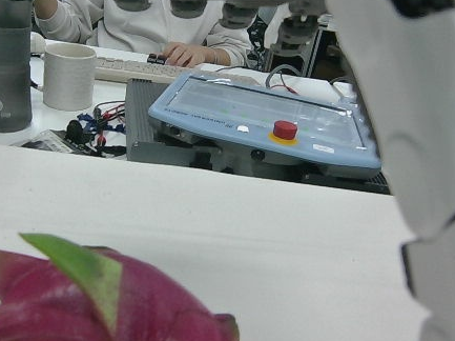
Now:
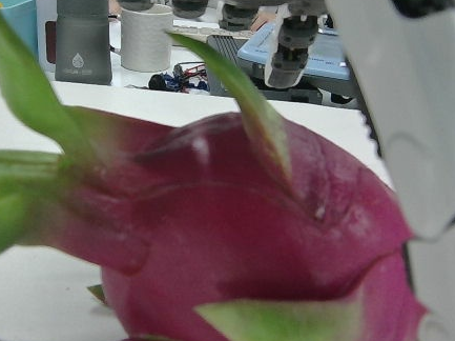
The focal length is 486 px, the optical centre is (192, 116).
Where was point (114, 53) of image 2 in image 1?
[36, 90]
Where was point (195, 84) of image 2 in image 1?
[114, 127]
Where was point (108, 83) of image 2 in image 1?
[28, 124]
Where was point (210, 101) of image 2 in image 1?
[115, 167]
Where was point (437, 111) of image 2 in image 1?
moved
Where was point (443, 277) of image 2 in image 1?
on the gripper
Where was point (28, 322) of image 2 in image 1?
out of view
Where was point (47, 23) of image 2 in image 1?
out of view
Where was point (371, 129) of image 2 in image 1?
on the gripper
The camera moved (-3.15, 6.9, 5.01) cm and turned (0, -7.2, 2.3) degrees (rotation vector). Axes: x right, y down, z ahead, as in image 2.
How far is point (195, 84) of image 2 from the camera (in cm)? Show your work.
Same point in image 1: (114, 127)
Lens distortion: small
With the camera's turn undone = (114, 127) rotated by (0, 7.2, -2.3) degrees = (176, 129)
Shift in y = 129 - 84 = 45 px
Pixels from centre = 129 - 116 = 13 px
Depth = (focal length × move down - pixels from centre × move ahead) / shift = (486 × 6.9 - 13 × 5.01) / 45 = (3353.4 - 65.13) / 45 = 3288.27 / 45 = 73.1 cm
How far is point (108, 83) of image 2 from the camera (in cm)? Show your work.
Same point in image 1: (28, 124)
Lens distortion: small
With the camera's turn undone = (28, 124) rotated by (0, 7.2, -2.3) degrees = (94, 129)
Shift in y = 129 - 83 = 46 px
Pixels from centre = 129 - 116 = 13 px
Depth = (focal length × move down - pixels from centre × move ahead) / shift = (486 × 6.9 - 13 × 5.01) / 46 = (3353.4 - 65.13) / 46 = 3288.27 / 46 = 71.5 cm
